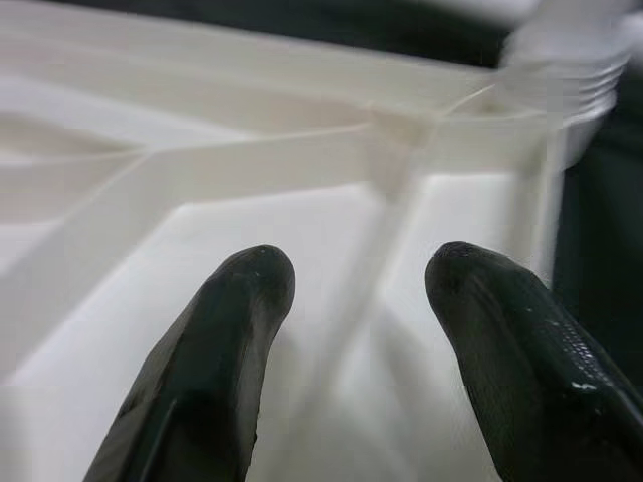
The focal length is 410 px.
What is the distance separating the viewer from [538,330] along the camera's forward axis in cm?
6.2

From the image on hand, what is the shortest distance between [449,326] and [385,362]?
45 mm

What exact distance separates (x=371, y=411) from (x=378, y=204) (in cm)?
9.4

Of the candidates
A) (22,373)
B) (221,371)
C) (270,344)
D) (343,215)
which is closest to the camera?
(221,371)

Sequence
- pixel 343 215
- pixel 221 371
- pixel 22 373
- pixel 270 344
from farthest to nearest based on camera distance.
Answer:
pixel 343 215
pixel 22 373
pixel 270 344
pixel 221 371

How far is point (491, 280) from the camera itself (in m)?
0.071

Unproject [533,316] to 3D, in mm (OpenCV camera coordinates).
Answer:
(33, 12, 64)

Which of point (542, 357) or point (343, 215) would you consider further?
point (343, 215)

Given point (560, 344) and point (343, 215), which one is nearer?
point (560, 344)

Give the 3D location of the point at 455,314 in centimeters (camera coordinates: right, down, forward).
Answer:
(2.6, 1.5, 8.1)

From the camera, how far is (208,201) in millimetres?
190

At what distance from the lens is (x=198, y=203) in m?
0.189

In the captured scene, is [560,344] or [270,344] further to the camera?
[270,344]

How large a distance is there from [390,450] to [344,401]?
1.8 centimetres

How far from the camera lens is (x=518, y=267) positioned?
0.074 meters

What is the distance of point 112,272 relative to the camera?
0.159m

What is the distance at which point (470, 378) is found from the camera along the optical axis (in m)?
0.074

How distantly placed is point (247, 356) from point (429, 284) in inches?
1.99

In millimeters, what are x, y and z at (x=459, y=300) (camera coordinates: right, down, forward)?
(26, 12, 79)

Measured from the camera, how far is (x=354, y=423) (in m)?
0.113

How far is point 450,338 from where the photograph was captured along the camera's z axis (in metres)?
0.087

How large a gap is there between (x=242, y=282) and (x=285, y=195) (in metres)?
0.120
